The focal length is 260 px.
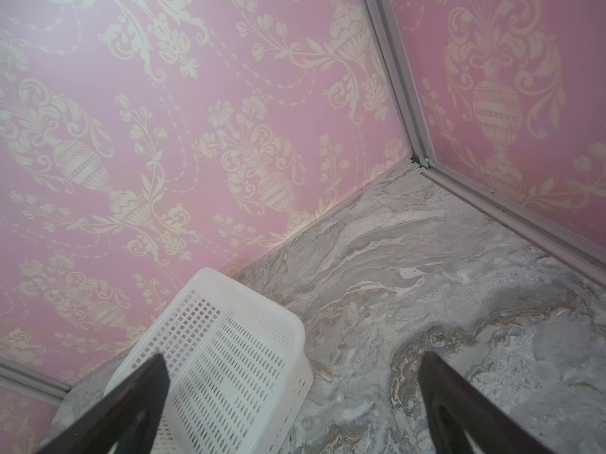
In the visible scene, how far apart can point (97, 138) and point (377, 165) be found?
0.586 metres

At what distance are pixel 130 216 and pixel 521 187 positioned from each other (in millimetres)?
731

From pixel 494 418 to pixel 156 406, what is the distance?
0.101m

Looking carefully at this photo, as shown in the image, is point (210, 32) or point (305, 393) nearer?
point (305, 393)

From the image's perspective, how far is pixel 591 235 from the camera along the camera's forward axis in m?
0.339

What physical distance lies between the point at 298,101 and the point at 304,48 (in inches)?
3.32

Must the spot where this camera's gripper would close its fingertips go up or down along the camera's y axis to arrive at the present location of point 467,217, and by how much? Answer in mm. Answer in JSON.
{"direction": "up", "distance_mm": 62}

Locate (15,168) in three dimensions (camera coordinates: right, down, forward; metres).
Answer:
(-0.550, -0.105, 0.459)

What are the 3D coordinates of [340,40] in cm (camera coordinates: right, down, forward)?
(6.9, -32.5, 47.1)

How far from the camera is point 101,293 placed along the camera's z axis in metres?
0.632

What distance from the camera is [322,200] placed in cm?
62.9

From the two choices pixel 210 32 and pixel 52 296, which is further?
pixel 52 296

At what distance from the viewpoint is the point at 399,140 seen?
59.5cm

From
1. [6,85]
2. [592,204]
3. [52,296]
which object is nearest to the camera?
[592,204]

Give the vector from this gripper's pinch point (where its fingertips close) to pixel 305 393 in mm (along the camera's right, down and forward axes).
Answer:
(9, 160, 251)

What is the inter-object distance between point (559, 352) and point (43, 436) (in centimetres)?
114.6

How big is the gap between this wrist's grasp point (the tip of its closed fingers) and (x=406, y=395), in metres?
0.274

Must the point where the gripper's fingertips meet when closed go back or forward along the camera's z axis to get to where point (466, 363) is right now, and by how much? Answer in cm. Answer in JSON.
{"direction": "forward", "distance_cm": 19.9}

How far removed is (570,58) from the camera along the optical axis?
0.252 m

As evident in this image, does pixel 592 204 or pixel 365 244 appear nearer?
pixel 592 204

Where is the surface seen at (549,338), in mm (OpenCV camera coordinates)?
(248, 105, 272)

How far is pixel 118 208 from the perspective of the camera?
535 millimetres

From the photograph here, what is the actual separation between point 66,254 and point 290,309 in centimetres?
53.4

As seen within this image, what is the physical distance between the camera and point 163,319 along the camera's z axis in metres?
0.501

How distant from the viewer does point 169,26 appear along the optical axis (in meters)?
0.408

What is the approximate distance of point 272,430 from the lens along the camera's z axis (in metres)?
0.298

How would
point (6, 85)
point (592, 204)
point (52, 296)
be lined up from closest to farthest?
point (592, 204)
point (6, 85)
point (52, 296)
